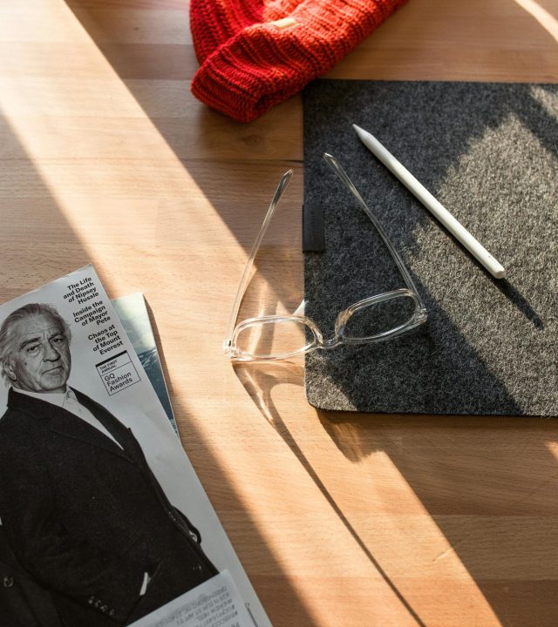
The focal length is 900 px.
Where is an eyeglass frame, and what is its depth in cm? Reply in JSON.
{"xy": [343, 313], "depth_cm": 65.4}
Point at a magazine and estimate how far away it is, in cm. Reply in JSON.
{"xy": [144, 344], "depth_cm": 65.6}
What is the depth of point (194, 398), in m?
0.644
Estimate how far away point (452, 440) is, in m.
0.635
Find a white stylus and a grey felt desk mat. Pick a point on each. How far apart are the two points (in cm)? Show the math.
White stylus: at (431, 203), depth ≈ 68.5 cm
Grey felt desk mat: at (452, 286), depth ≈ 66.8 cm
Offset across the image ≈ 6.6 cm
Depth offset = 68.5 - 66.8 = 1.7 cm
Distance = √(offset across the image² + depth offset²) = √(6.6² + 1.7²) = 6.8 cm
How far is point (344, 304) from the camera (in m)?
0.666
